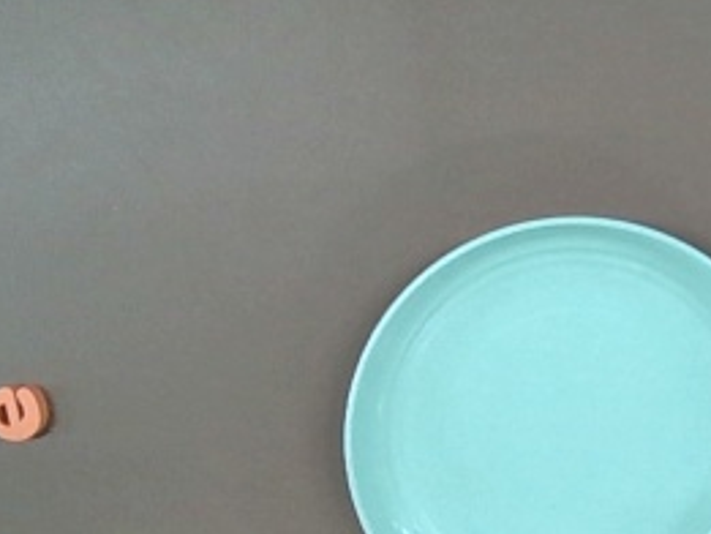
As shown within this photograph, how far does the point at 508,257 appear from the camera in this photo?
447 millimetres

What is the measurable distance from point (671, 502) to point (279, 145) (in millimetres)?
233

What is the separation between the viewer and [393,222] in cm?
47.0

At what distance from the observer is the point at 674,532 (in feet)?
1.49

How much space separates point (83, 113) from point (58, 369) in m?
0.11

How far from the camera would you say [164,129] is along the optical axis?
0.49 metres

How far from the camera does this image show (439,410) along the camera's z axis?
0.47m

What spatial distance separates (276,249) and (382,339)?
0.215ft

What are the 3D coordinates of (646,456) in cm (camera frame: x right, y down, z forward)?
(12.9, 8.4, 45.3)

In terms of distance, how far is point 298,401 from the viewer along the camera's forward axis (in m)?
0.49

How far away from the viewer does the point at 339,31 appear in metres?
0.47

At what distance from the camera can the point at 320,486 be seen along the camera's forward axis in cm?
48.9

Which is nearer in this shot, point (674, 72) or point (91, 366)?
point (674, 72)

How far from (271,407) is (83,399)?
0.09m

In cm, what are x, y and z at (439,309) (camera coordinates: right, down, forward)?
(3.7, 1.8, 45.9)

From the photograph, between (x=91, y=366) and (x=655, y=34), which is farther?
(x=91, y=366)

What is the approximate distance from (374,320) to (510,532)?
0.11m

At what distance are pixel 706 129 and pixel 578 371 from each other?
11.7 cm

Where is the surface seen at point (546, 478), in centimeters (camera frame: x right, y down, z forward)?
(8.5, 9.5, 46.3)

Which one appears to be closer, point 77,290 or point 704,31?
point 704,31

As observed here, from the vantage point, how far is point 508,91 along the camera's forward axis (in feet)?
1.49
